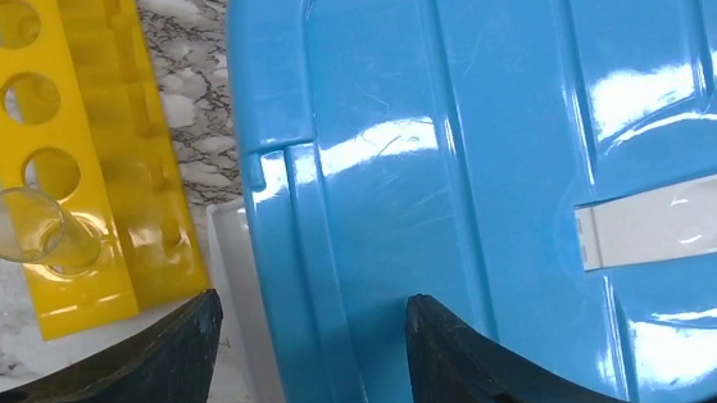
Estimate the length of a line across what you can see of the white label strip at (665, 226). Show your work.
Actual size ≈ 2.3 cm
Opposite edges: (658, 189), (671, 258)
Size in the image = √((671 - 658)² + (258 - 189)²) = 70 px
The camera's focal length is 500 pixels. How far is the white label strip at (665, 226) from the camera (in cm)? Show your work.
Distance from the camera = focal length × actual size / size in the image = 500 × 2.3 / 70 = 16.4 cm
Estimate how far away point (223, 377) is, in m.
0.312
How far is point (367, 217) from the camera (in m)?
0.149
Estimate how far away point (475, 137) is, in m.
0.152
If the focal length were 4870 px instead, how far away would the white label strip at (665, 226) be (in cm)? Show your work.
Distance from the camera = focal length × actual size / size in the image = 4870 × 2.3 / 70 = 160.0 cm
